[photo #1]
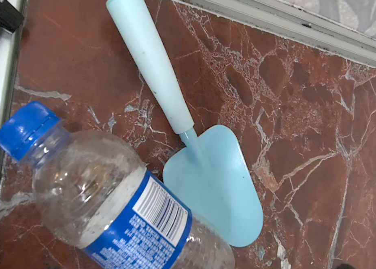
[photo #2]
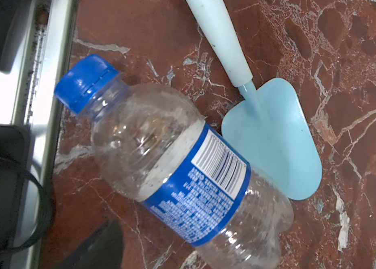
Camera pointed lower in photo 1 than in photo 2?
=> no
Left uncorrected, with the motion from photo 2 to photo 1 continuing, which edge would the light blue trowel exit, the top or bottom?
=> bottom
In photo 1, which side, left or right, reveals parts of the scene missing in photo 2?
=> right
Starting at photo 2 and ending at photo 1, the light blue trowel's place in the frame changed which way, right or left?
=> left
